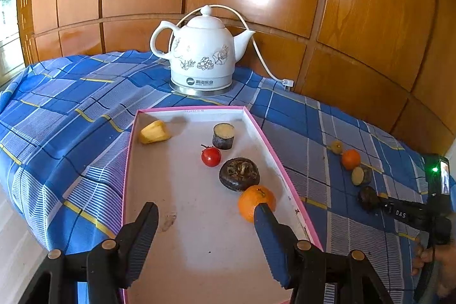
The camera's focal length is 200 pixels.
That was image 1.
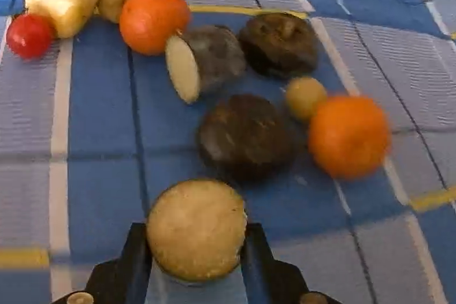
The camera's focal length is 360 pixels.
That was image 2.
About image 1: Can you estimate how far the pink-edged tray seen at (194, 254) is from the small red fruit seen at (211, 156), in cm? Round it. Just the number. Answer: 12
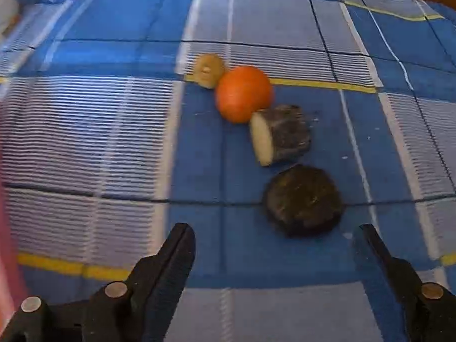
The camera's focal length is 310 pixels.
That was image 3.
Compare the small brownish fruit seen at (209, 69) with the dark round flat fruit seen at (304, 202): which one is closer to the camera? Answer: dark round flat fruit
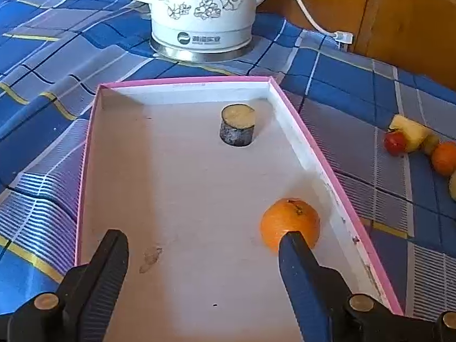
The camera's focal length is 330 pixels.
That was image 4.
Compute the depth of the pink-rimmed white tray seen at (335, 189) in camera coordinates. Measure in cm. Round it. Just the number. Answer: 24
